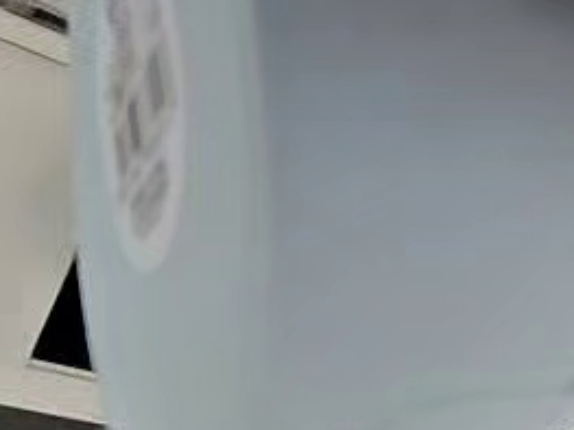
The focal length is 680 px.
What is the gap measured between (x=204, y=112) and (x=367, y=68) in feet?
0.052

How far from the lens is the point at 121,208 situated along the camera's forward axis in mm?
90

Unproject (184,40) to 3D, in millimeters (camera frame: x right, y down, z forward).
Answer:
(-9, -16, 65)

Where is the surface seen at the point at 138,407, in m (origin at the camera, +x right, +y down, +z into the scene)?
(-0.017, 0.022, 0.088)

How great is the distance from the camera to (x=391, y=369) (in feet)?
0.207

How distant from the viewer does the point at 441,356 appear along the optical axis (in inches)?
2.53

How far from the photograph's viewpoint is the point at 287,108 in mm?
54

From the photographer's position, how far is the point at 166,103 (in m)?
0.071

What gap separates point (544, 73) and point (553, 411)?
0.038m

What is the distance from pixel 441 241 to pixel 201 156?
0.023 metres

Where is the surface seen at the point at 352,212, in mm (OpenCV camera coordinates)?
(5, 0, 57)

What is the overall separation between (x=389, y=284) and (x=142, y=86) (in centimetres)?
3.6

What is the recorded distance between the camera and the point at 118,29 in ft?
0.274

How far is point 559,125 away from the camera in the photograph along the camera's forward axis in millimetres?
61

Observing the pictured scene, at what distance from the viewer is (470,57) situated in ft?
0.191

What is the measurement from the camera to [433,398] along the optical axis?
0.217 feet
